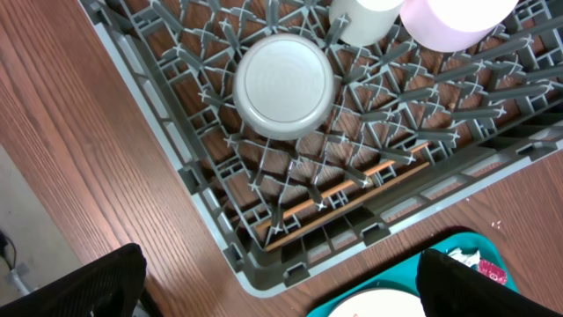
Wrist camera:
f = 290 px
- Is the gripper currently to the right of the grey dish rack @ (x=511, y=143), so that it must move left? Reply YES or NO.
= NO
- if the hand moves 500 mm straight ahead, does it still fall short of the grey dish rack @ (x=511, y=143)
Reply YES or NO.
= NO
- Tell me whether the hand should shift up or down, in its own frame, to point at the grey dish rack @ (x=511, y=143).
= down
